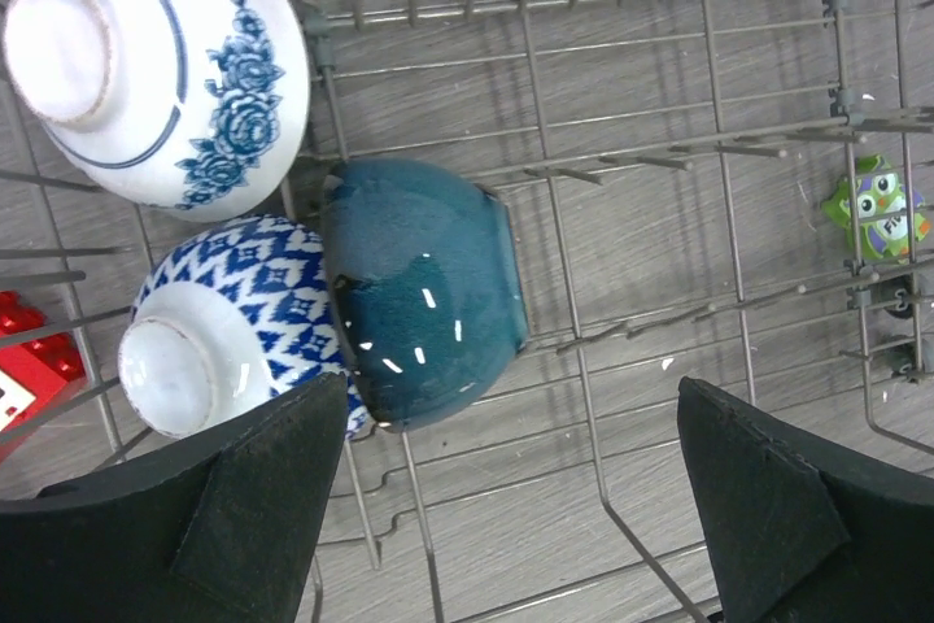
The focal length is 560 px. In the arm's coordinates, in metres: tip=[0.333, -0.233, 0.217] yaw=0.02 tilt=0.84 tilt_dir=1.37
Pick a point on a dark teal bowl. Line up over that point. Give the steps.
Dark teal bowl: pixel (430, 317)
Going straight down, the gripper lands at: (471, 351)
Error right in the image ≈ -0.016 m
Error up in the image ≈ 0.013 m
Image right, in the arm's axes = (cos(yaw), sin(yaw)) = (cos(0.02), sin(0.02)) = (1.000, 0.020)
Image up, in the arm's axes = (-sin(yaw), cos(yaw)) = (-0.020, 1.000)
Move = error right × image right + error up × image up = -0.016 × (1.000, 0.020) + 0.013 × (-0.020, 1.000) = (-0.016, 0.013) m
Goal = tip + move = (0.333, -0.233) + (-0.016, 0.013) = (0.317, -0.220) m
Length of the move = √((-0.016)² + 0.013²) = 0.021 m
Lined up to begin with (within 0.02 m)? 0.021 ≥ 0.02, so no
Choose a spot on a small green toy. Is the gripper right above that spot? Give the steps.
Small green toy: pixel (881, 188)
Going straight down, the gripper lands at: (471, 351)
Error right in the image ≈ 0.300 m
Error up in the image ≈ 0.090 m
Image right, in the arm's axes = (cos(yaw), sin(yaw)) = (cos(0.02), sin(0.02)) = (1.000, 0.020)
Image up, in the arm's axes = (-sin(yaw), cos(yaw)) = (-0.020, 1.000)
Move = error right × image right + error up × image up = 0.300 × (1.000, 0.020) + 0.090 × (-0.020, 1.000) = (0.298, 0.096) m
Goal = tip + move = (0.333, -0.233) + (0.298, 0.096) = (0.631, -0.137) m
Length of the move = √(0.298² + 0.096²) = 0.313 m
Lined up (within 0.02 m)? 0.313 ≥ 0.02, so no
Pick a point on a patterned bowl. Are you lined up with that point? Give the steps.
Patterned bowl: pixel (162, 83)
Going straight down, the gripper lands at: (471, 351)
Error right in the image ≈ -0.106 m
Error up in the image ≈ 0.095 m
Image right, in the arm's axes = (cos(yaw), sin(yaw)) = (cos(0.02), sin(0.02)) = (1.000, 0.020)
Image up, in the arm's axes = (-sin(yaw), cos(yaw)) = (-0.020, 1.000)
Move = error right × image right + error up × image up = -0.106 × (1.000, 0.020) + 0.095 × (-0.020, 1.000) = (-0.108, 0.093) m
Goal = tip + move = (0.333, -0.233) + (-0.108, 0.093) = (0.225, -0.140) m
Length of the move = √((-0.108)² + 0.093²) = 0.143 m
Lined up (within 0.02 m)? 0.143 ≥ 0.02, so no
